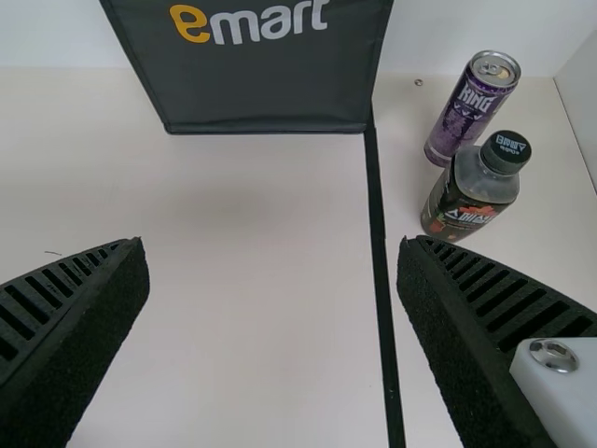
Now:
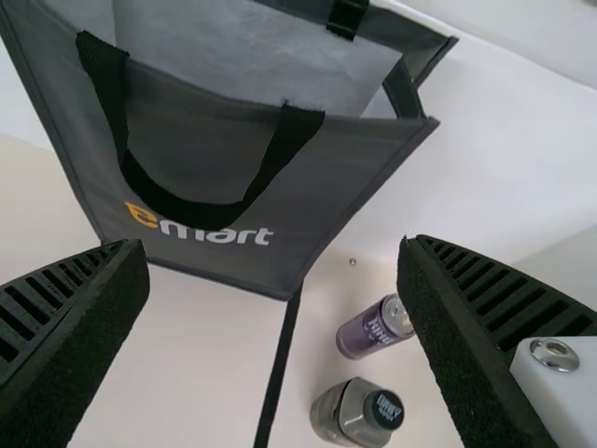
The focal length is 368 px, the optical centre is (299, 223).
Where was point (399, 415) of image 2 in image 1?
[525, 148]
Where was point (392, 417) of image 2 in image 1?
[518, 151]
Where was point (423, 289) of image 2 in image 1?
on the gripper
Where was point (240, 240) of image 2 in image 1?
[296, 28]
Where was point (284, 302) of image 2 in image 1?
[360, 134]
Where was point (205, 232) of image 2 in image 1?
[259, 22]
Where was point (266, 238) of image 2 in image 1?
[323, 15]
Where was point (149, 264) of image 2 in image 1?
[215, 136]
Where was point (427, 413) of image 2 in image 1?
[549, 199]
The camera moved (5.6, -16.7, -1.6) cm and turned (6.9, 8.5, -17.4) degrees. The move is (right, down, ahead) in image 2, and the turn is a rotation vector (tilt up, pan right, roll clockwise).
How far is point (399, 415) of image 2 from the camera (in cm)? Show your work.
Match in image 1: (525, 148)
Lens distortion: small
Without the rotation = (525, 148) rotated by (-6.9, -8.5, 17.4) degrees = (460, 254)
Disparity in y = 254 - 415 = -161 px
Pixels from centre = 254 - 223 = 31 px
Depth = (focal length * move down - pixels from centre * move ahead) / disparity = (368 * (-16.7) - 31 * (-1.6)) / (-161) = (-6145.6 - (-49.6)) / (-161) = -6096 / (-161) = 37.9 cm
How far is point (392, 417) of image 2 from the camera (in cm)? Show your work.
Match in image 1: (518, 151)
Lens distortion: small
Without the rotation = (518, 151) rotated by (-6.9, -8.5, 17.4) degrees = (453, 254)
Disparity in y = 254 - 417 = -163 px
Pixels from centre = 254 - 223 = 31 px
Depth = (focal length * move down - pixels from centre * move ahead) / disparity = (368 * (-16.7) - 31 * (-1.6)) / (-163) = (-6145.6 - (-49.6)) / (-163) = -6096 / (-163) = 37.4 cm
